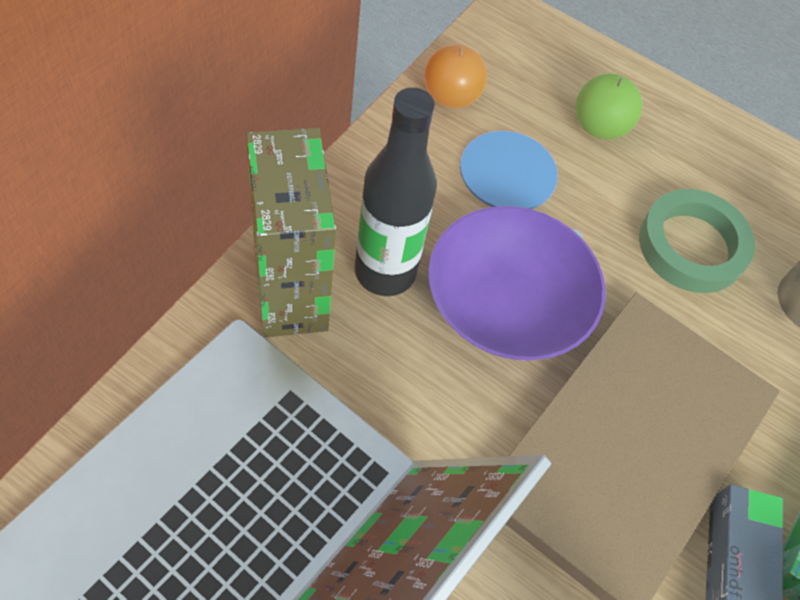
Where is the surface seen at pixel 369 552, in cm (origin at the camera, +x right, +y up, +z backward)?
(-2.2, -18.3, -64.0)

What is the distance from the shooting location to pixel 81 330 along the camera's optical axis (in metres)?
1.093

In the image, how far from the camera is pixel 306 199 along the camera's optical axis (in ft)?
2.195

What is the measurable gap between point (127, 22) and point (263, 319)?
0.327 metres

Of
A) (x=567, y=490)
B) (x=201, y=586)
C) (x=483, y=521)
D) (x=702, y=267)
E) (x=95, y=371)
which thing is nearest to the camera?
(x=483, y=521)

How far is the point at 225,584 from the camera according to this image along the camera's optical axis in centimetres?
67.1

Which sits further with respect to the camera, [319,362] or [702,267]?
[702,267]

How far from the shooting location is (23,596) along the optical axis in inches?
25.67

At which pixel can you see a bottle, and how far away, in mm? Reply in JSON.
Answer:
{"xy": [397, 199], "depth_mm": 700}

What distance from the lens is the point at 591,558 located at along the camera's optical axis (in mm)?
698

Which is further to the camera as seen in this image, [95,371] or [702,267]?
[95,371]

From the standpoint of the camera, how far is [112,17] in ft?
2.694

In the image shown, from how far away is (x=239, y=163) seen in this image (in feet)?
3.962

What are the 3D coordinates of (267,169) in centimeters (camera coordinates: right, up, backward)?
(-10.2, 10.1, -67.9)

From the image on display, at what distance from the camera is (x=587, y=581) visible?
0.698 metres

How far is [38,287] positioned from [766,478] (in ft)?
2.495

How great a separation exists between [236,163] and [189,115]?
0.571 ft

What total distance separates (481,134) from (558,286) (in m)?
0.200
